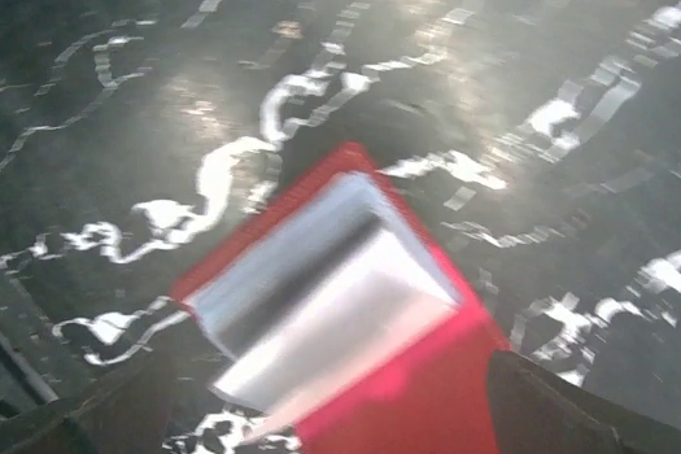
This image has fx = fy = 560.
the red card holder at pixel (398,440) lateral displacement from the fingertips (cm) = right by 3.4
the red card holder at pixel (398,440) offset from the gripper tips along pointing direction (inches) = 0.8
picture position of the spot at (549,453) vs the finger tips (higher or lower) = lower
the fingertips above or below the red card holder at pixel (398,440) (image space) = above
